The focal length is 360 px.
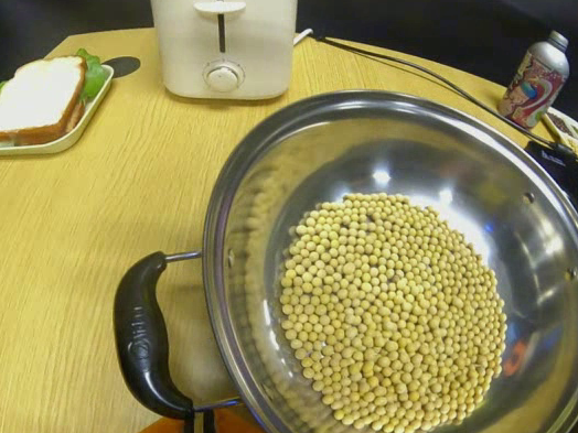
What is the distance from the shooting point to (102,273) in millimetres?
196

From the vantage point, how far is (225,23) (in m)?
0.237

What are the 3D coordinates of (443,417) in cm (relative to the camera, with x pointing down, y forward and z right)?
(13.0, 17.0, 10.5)

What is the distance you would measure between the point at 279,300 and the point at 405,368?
92mm

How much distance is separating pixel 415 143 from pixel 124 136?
0.235 meters

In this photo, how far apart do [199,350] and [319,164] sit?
0.156 metres

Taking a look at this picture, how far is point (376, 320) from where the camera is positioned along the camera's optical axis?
207 millimetres

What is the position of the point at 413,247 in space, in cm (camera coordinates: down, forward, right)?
(2.2, 24.5, 9.1)

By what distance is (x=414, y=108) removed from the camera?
0.762 feet

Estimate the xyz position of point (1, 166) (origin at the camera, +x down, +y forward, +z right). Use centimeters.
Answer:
(-6.2, 23.4, -24.6)

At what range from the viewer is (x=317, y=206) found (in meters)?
0.247

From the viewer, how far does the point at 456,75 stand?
46.5 cm

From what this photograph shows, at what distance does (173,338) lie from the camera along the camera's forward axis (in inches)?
7.16

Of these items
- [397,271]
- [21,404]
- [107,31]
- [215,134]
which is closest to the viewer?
[21,404]

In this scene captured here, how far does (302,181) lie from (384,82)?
0.852ft

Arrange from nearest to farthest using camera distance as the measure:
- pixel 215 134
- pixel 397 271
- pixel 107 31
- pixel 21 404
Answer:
pixel 21 404 → pixel 397 271 → pixel 215 134 → pixel 107 31

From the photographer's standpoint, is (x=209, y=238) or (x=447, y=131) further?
(x=447, y=131)

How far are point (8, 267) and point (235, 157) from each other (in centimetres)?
17.8

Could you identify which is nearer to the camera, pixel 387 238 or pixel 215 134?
pixel 387 238

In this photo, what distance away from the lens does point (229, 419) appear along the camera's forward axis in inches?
4.58

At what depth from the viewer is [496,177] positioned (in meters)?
0.236

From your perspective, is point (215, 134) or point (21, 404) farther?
point (215, 134)

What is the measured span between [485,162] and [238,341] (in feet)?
0.740
